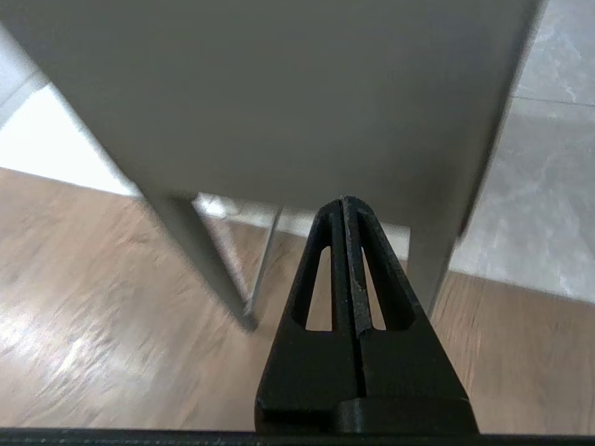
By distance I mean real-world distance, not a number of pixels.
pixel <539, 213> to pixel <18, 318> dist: 1353 millimeters
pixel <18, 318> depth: 1068 millimeters
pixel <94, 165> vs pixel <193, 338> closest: pixel <193, 338>
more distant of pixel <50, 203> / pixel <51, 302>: pixel <50, 203>
